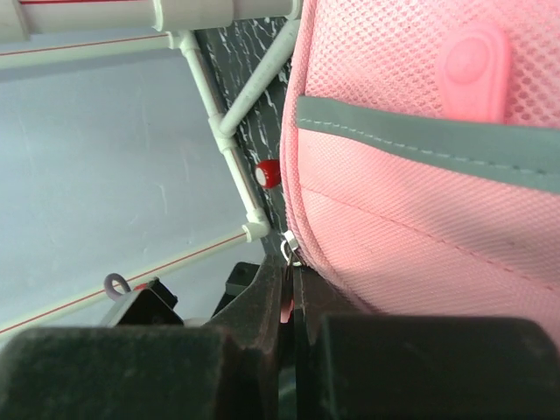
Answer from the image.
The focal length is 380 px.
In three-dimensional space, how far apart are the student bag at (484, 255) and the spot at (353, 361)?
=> 80 mm
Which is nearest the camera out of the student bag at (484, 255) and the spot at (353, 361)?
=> the spot at (353, 361)
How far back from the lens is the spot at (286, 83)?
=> 491 mm
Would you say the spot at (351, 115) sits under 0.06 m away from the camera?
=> nope
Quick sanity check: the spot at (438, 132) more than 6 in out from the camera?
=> nope
